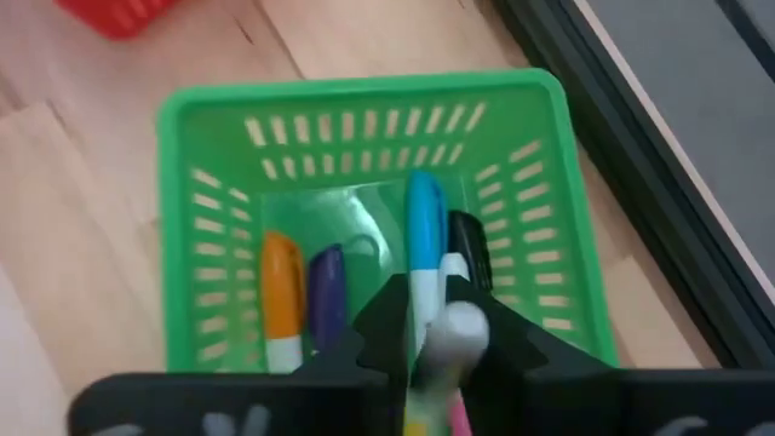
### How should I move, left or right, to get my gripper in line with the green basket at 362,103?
Easy: left.

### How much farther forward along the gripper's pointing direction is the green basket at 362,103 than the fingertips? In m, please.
It's 0.022 metres.

